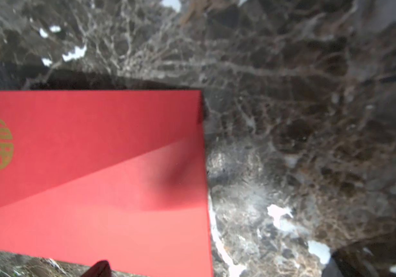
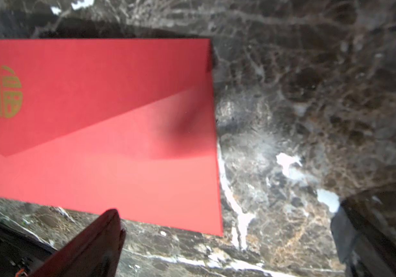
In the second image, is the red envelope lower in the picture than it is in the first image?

no

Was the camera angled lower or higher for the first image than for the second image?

higher

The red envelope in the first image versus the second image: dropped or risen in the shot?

dropped

